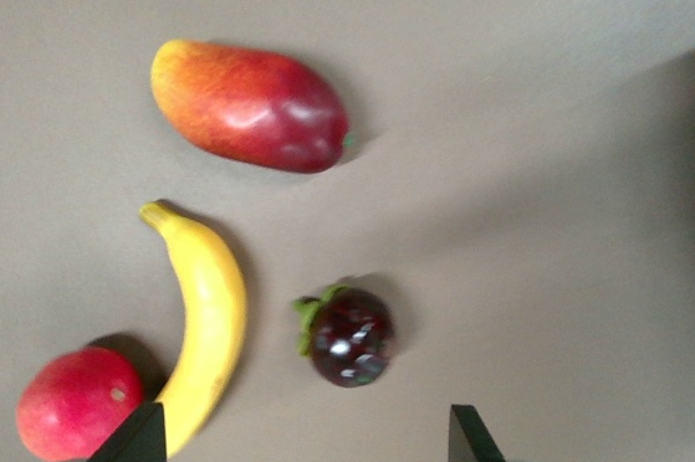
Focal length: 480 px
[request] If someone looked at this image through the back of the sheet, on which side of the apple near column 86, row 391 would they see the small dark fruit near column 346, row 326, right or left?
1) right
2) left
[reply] 2
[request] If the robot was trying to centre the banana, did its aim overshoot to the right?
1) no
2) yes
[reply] 2
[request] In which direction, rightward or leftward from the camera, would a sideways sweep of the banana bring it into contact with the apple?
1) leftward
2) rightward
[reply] 1
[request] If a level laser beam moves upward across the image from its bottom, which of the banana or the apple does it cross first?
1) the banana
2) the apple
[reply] 2
